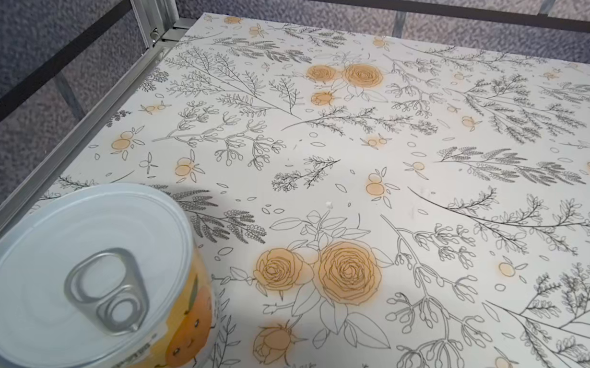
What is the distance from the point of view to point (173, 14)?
43.5cm

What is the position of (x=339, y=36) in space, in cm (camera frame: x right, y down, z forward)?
(5.2, -15.6, 37.2)

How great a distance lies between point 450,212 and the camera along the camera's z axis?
0.706ft

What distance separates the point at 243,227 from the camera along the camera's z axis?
21.0cm

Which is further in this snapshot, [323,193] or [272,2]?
[272,2]

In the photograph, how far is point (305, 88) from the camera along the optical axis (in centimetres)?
30.8

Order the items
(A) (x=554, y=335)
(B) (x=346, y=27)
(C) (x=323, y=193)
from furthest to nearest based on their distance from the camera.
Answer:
(B) (x=346, y=27) → (C) (x=323, y=193) → (A) (x=554, y=335)

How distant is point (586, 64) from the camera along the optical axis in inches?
13.23

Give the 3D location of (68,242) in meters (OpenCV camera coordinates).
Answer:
(-0.089, 0.022, 0.133)

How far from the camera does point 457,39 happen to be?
384 mm

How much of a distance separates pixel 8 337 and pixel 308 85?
26.6cm

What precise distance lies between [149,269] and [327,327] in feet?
0.309

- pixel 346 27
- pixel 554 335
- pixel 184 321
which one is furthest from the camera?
pixel 346 27

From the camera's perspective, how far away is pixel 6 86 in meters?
0.285

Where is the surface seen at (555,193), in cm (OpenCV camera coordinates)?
(19.1, 0.7, 22.4)

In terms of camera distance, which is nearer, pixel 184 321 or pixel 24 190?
pixel 184 321

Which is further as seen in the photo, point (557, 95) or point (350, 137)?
point (557, 95)

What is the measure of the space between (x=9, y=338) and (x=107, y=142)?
0.179m

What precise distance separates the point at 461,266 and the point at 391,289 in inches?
1.88

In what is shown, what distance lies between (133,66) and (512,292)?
17.49 inches

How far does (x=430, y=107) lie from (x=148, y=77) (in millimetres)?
264

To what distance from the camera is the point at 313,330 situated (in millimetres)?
168

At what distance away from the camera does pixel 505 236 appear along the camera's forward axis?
202 mm
